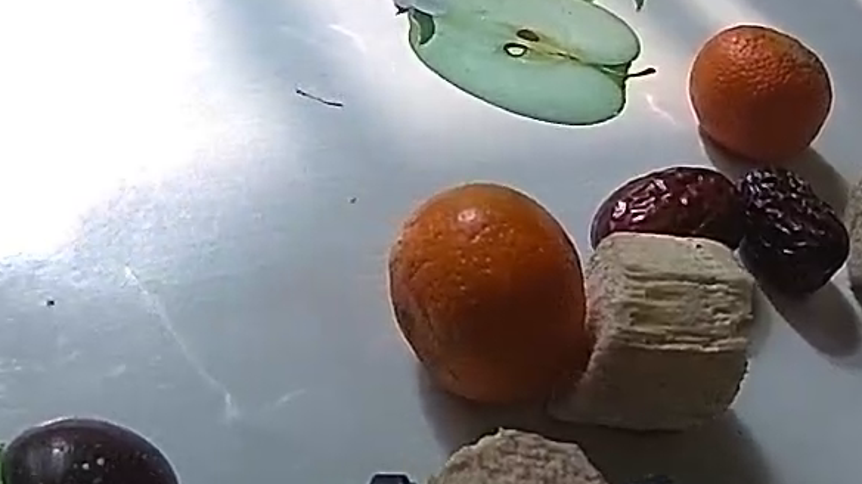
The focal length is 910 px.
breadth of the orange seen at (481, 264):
29 millimeters
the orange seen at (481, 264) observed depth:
131 millimeters
